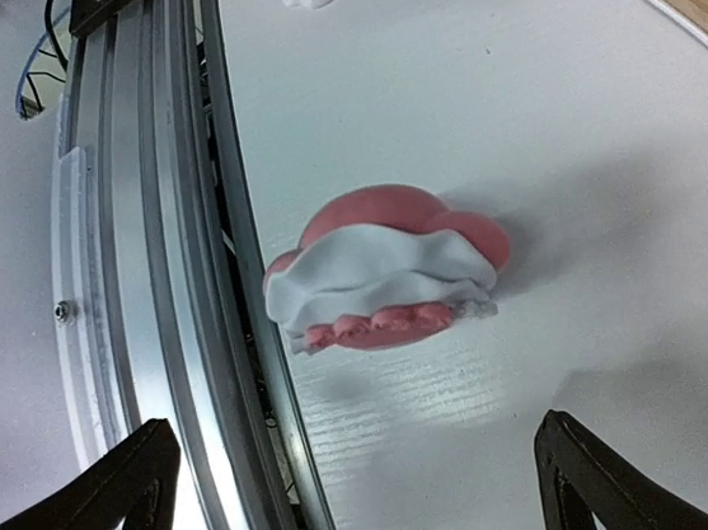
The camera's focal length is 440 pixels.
Should I tell a person facing the camera to turn to their left from the wrists at x=387, y=270 to find the metal rail at x=151, y=238? No.
After a quarter turn counterclockwise, is the wrists at x=387, y=270 above or below the metal rail at x=151, y=238? Above.
In a re-render with exponential distance fog, which would show weaker contrast, the wrists at x=387, y=270 or the metal rail at x=151, y=238? The metal rail.
